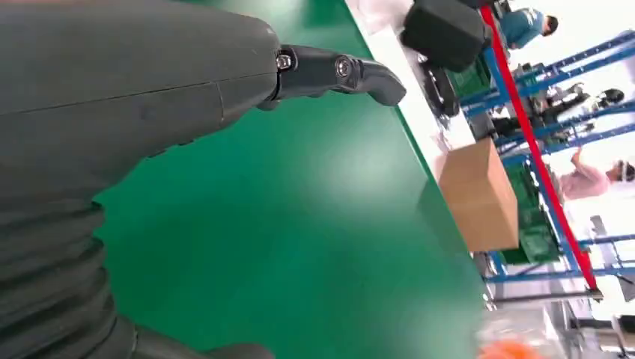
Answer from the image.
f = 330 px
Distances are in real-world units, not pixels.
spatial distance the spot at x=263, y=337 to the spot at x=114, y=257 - 16 centimetres
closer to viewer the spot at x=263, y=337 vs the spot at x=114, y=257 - the spot at x=114, y=257
